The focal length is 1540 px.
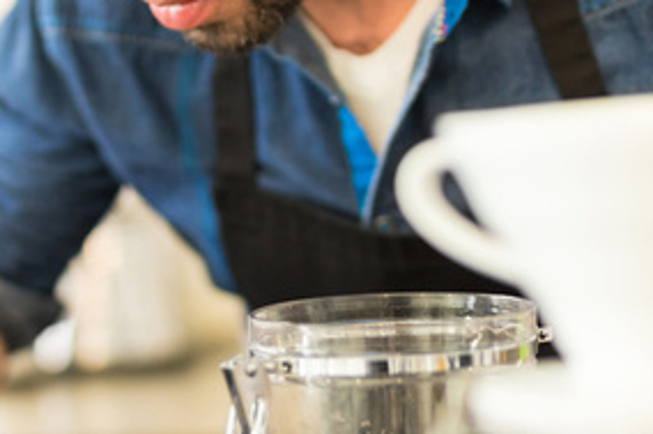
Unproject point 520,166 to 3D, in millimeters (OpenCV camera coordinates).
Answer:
(82, -21, 665)

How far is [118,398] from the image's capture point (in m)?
2.37

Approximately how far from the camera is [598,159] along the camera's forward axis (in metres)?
0.65

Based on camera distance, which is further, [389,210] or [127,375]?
[127,375]

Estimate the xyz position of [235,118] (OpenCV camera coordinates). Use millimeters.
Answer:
(-100, -109, 1699)

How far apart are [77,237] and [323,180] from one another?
1.20 ft

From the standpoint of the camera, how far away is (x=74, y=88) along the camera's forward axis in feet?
5.69

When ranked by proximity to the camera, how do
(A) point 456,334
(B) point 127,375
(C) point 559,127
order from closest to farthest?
(C) point 559,127
(A) point 456,334
(B) point 127,375

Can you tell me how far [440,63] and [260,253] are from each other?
0.31 m

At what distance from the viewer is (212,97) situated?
5.59 ft

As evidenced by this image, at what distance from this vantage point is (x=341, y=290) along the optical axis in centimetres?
174

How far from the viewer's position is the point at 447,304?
3.61 ft

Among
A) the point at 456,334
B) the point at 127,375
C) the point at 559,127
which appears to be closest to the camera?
the point at 559,127

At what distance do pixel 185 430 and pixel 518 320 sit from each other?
1.20 metres

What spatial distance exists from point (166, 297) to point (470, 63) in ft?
3.51

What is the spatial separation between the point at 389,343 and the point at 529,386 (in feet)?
0.97

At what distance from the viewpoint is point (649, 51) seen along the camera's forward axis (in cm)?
160

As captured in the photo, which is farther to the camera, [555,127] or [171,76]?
[171,76]

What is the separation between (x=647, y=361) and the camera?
2.27 ft

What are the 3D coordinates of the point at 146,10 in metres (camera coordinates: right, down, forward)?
(-0.20, -0.23, 1.68)

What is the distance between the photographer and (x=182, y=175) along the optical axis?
5.79 feet

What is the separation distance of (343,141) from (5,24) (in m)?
0.44

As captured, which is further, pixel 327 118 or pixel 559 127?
pixel 327 118
